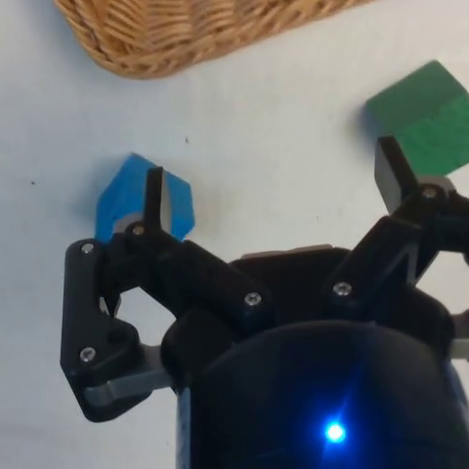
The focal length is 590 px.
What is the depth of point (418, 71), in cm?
38.1
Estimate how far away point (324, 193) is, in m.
0.441
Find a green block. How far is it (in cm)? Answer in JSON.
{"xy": [430, 116], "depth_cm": 35.3}
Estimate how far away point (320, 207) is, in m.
0.450
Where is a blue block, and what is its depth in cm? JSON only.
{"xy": [129, 188], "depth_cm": 38.2}
